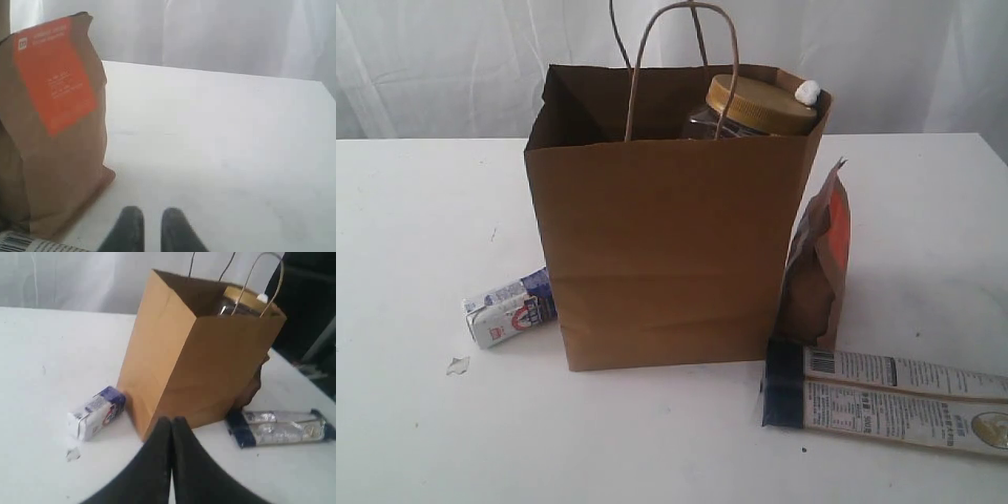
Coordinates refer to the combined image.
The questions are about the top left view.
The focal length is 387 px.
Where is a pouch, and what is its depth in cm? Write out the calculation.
Pixel: (45, 118)
Opposite edges: (35, 27), (54, 235)
Size in the image = √((54 - 35)² + (235 - 27)²) = 209 px
True size ≈ 18.2 cm
Distance from the camera = focal length · true size / size in the image = 387 · 18.2 / 209 = 33.7 cm
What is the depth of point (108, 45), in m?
0.813
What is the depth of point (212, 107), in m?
0.614
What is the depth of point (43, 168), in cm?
31.6
